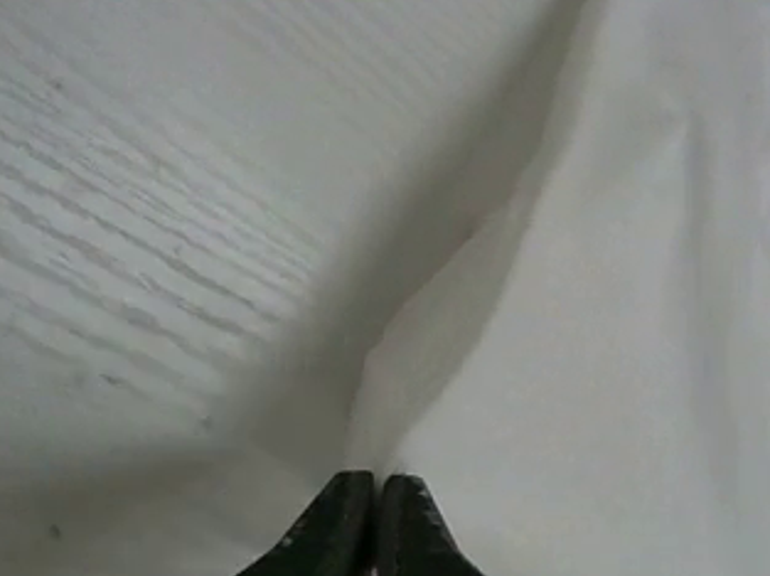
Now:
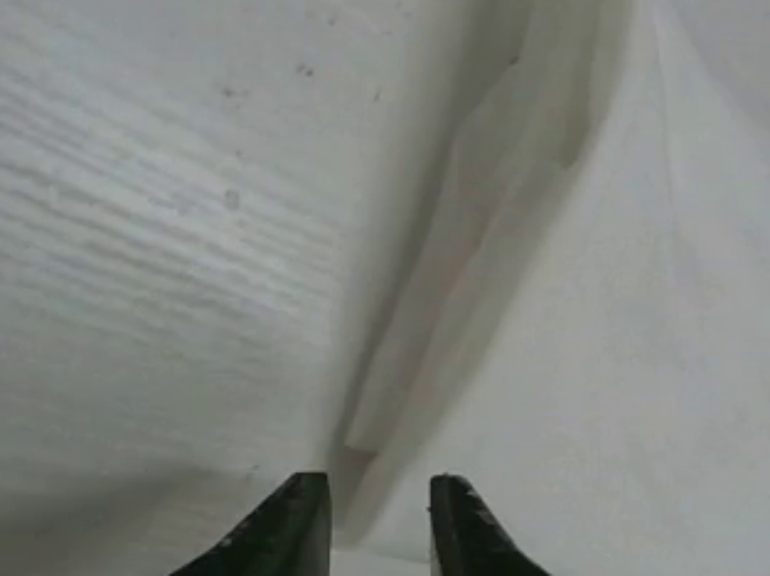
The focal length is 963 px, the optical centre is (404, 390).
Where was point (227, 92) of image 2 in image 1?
out of view
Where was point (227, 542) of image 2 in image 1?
on the gripper
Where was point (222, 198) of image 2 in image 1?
out of view
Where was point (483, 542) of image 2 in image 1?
on the gripper
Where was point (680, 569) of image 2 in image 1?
out of view
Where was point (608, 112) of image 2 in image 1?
out of view
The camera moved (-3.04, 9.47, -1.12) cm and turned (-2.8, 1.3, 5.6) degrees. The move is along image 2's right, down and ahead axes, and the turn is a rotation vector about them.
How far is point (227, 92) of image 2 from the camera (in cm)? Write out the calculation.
In image 1: out of view, so can't triangulate
Depth ≈ 15.2 cm
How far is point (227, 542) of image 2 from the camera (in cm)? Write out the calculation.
In image 1: it moves with the camera, so can't triangulate
Depth ≈ 11.1 cm
